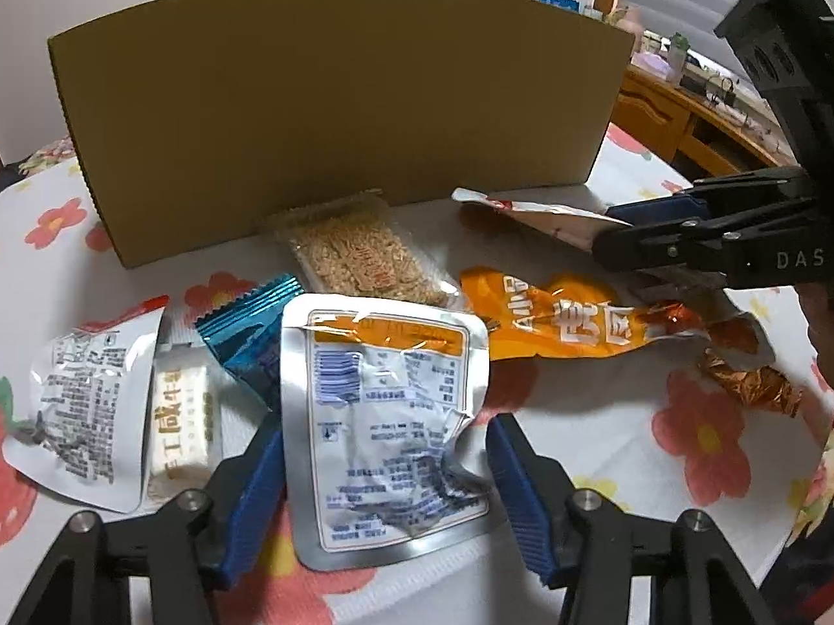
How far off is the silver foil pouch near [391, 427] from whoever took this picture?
11.1 centimetres.
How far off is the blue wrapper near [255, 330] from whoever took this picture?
11.9 centimetres.
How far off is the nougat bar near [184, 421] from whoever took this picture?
10.8 centimetres.
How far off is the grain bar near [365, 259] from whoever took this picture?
15.4 centimetres.
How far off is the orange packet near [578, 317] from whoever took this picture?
14.4 centimetres.
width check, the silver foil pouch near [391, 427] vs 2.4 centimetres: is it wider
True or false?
True.
